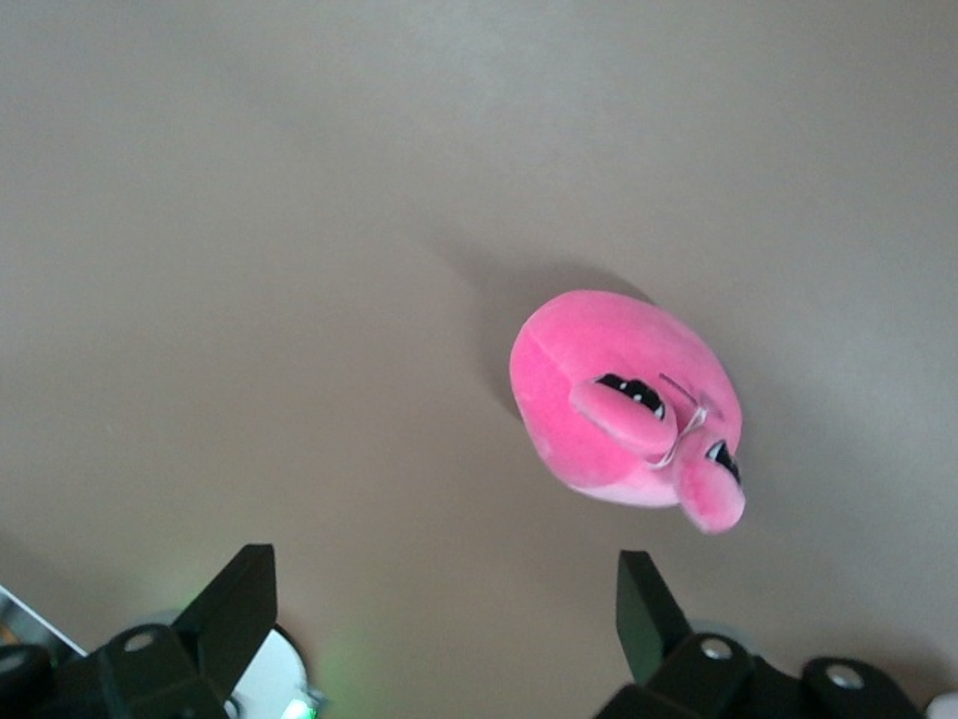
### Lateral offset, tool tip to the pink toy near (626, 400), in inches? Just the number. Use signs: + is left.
-3.6

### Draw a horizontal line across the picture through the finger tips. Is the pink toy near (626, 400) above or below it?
above

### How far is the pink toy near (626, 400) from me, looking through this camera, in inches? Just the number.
12.9

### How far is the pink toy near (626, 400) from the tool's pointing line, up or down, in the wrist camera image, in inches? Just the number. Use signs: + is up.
1.1

